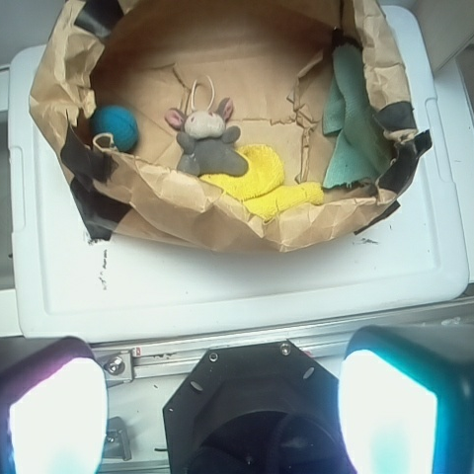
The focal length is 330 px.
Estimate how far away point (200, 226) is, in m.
0.187
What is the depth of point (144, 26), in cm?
28.1
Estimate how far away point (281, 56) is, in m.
0.296
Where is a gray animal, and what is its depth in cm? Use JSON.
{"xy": [204, 138], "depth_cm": 26.1}
